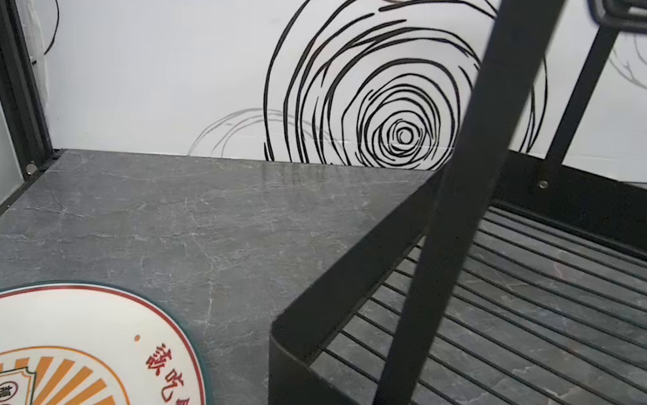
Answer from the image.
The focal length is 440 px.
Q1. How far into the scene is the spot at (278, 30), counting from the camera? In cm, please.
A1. 47.4 centimetres

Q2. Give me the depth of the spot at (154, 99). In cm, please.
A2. 49.4 centimetres

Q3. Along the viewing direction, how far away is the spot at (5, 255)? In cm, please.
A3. 31.4 centimetres

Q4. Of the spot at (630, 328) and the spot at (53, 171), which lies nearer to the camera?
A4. the spot at (630, 328)

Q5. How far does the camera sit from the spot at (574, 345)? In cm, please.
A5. 29.8 centimetres

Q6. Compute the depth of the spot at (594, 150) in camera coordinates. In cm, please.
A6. 54.8 centimetres

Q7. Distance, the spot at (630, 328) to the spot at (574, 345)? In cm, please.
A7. 4.0 centimetres

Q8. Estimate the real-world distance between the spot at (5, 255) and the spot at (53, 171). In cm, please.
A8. 13.2 centimetres

